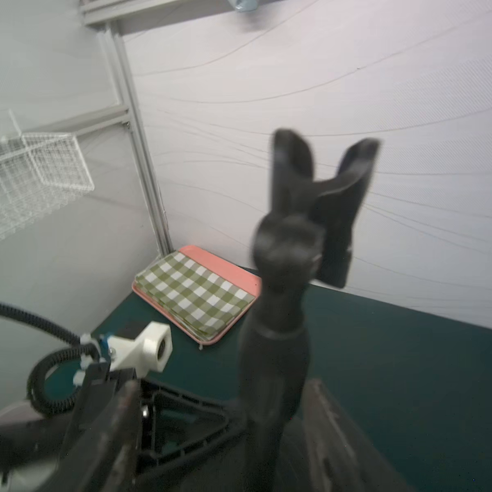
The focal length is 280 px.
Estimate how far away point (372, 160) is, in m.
0.083
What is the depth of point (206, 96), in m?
0.578
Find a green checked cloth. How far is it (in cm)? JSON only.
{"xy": [202, 299], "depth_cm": 66.6}
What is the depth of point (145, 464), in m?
0.164
